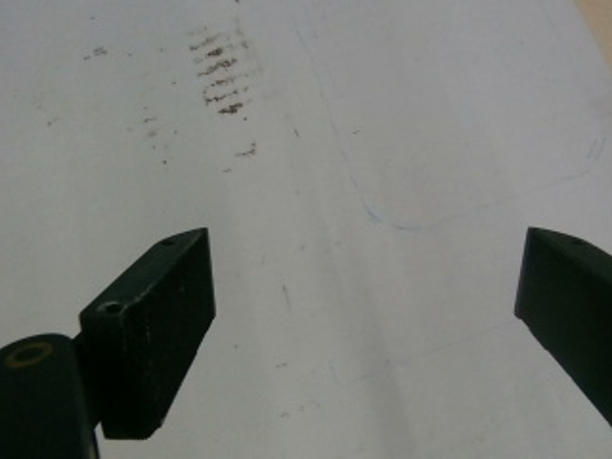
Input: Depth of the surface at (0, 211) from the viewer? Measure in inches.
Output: 10.6
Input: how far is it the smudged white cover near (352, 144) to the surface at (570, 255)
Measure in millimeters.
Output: 204
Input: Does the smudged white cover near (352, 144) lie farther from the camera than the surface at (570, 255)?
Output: Yep
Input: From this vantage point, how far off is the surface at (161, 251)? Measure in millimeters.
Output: 89
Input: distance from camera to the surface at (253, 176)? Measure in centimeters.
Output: 27.1
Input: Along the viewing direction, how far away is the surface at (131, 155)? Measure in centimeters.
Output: 27.6
